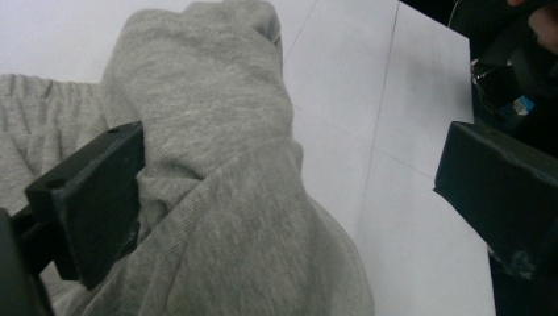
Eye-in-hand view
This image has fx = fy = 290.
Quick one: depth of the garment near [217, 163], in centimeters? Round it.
8 cm.

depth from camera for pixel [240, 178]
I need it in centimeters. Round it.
8 cm.

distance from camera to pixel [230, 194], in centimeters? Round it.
8 cm.

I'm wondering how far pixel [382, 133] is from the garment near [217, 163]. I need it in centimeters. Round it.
18 cm.

